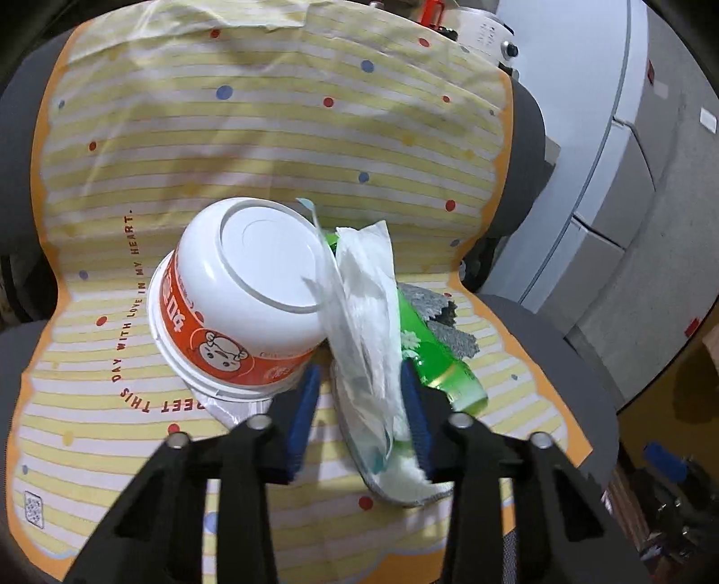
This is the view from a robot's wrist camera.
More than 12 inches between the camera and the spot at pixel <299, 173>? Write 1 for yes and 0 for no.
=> 0
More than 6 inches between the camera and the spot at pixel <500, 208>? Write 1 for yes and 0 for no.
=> 1
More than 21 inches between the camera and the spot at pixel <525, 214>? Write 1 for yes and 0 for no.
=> 0
